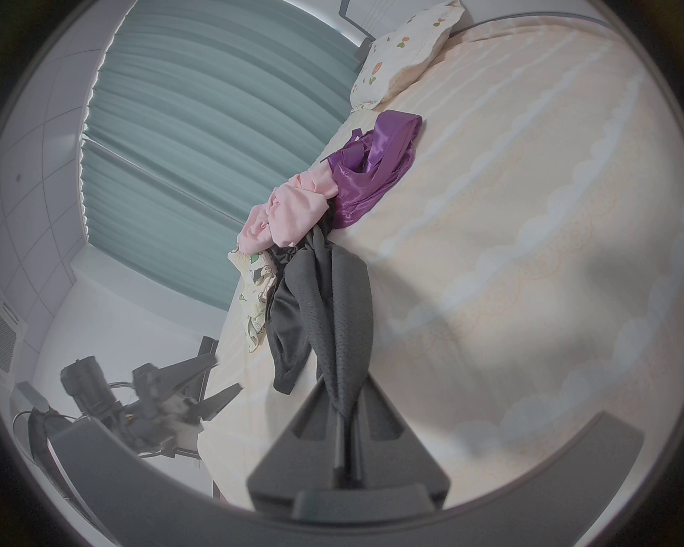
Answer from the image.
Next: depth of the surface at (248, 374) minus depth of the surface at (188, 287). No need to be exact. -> -180 centimetres.
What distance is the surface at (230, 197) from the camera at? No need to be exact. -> 142 centimetres.
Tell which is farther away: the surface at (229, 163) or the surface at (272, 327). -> The surface at (229, 163).
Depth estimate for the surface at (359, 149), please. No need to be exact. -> 22 centimetres.
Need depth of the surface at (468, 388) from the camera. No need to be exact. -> 7 centimetres.
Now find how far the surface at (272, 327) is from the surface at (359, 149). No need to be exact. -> 28 centimetres.
